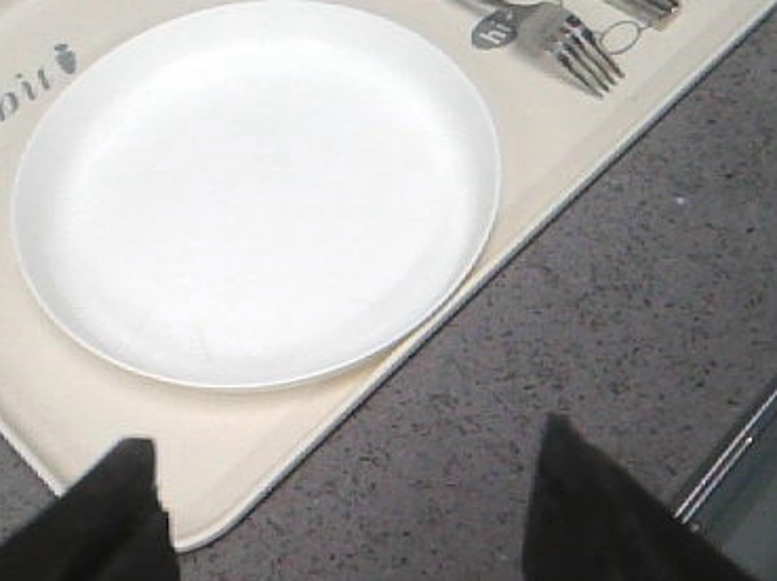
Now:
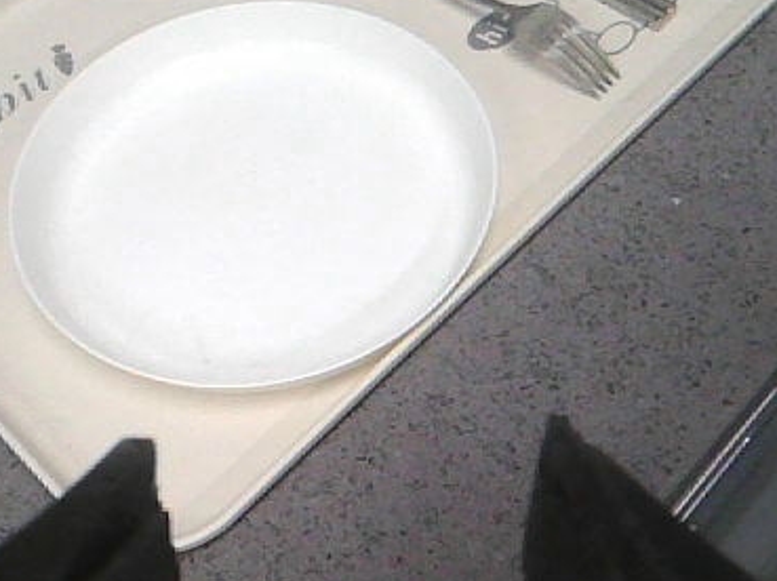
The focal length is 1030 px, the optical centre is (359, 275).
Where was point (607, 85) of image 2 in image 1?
[611, 84]
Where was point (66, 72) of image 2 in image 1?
[69, 71]
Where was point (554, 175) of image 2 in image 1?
[558, 175]
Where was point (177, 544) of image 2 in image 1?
[179, 544]
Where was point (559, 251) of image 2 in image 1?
[562, 251]
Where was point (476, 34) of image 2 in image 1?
[480, 34]
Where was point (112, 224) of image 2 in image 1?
[115, 223]
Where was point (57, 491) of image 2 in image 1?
[59, 491]
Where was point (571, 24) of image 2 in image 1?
[575, 23]
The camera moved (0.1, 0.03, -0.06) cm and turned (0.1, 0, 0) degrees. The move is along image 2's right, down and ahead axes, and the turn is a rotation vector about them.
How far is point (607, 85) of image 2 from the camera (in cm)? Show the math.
In image 1: (611, 84)
Lens distortion: small
Corrected for the turn = (611, 84) rotated by (-0.1, 0, 0) degrees = (611, 86)
Parallax in x = 611 − 607 = 4 px, too small to triangulate
Depth by eye ≈ 42.4 cm
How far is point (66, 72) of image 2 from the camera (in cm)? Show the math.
In image 1: (69, 71)
Lens distortion: small
Corrected for the turn = (69, 71) rotated by (-0.1, 0, 0) degrees = (69, 73)
Parallax in x = 69 − 66 = 3 px, too small to triangulate
Depth by eye ≈ 45.2 cm
